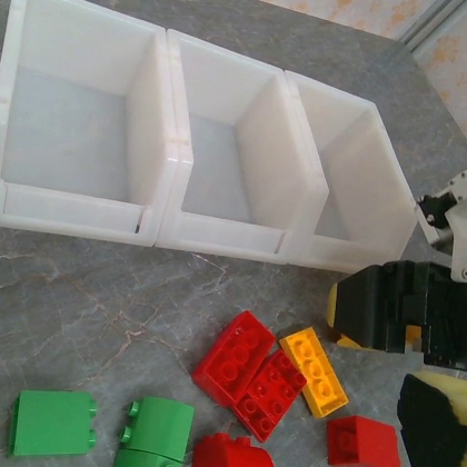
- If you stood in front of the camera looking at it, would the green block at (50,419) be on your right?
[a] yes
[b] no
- [a] yes
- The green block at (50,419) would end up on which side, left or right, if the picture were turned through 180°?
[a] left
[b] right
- [b] right
